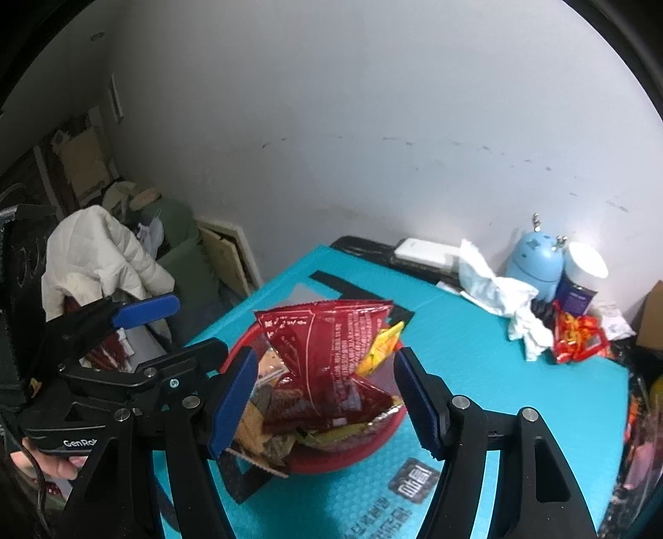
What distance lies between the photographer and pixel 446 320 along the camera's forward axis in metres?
0.30

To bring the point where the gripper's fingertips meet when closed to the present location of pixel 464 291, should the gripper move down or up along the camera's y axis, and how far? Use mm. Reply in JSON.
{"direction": "up", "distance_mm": 24}

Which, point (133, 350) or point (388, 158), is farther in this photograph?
point (133, 350)

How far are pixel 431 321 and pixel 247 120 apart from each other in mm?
577

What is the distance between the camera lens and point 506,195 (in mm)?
281

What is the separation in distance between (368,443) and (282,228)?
0.59 metres

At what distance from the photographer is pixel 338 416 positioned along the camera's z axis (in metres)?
0.14

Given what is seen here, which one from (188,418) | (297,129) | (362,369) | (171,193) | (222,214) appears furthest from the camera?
(171,193)

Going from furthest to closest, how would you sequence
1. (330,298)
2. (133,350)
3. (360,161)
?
(133,350) → (360,161) → (330,298)

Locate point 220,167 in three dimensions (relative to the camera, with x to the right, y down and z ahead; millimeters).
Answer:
(-327, -357, 686)

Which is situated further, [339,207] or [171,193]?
[171,193]

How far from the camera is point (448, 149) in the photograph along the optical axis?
30.1 centimetres

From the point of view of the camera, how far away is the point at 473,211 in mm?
331

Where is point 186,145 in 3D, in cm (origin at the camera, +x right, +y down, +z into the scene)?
(-51.2, -50.5, 73.6)

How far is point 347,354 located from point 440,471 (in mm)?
162

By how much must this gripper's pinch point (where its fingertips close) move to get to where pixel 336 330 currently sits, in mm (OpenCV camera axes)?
(5, -7, 27)

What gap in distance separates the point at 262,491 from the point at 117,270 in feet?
1.88

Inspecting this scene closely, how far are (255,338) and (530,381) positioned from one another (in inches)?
12.63

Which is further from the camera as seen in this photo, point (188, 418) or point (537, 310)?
point (537, 310)

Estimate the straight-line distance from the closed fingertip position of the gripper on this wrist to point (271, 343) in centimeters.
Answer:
5.8

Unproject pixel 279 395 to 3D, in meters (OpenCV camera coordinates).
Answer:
(-0.032, 0.077, 0.161)

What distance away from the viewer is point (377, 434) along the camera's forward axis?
166 millimetres

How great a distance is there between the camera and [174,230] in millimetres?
970

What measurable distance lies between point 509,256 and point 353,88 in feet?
1.20

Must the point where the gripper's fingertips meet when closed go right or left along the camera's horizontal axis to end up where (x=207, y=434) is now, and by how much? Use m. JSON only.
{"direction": "left", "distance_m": 0.037}

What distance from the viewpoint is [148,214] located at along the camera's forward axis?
102.0 centimetres

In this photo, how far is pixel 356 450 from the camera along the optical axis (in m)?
0.16
